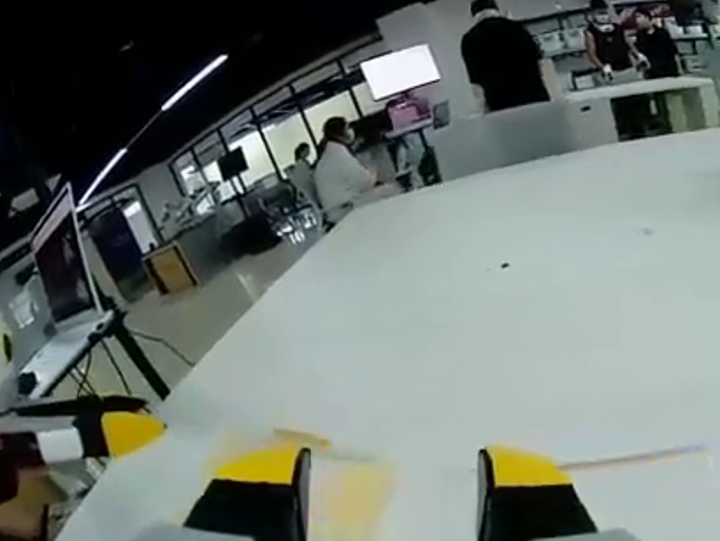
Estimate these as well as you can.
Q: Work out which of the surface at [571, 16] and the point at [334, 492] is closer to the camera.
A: The point at [334, 492]
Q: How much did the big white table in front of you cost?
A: I can't tell its price from here.
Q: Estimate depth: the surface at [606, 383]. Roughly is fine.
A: 0.2 meters
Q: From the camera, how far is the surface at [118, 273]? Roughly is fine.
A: 4.7 meters
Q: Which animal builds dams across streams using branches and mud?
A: Beavers build dams across streams with branches and mud.
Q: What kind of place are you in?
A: I'm in a large indoor workspace that looks like a lab or office.
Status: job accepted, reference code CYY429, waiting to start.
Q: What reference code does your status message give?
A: CYY429
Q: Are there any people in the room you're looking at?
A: Yes, several people are in the background.
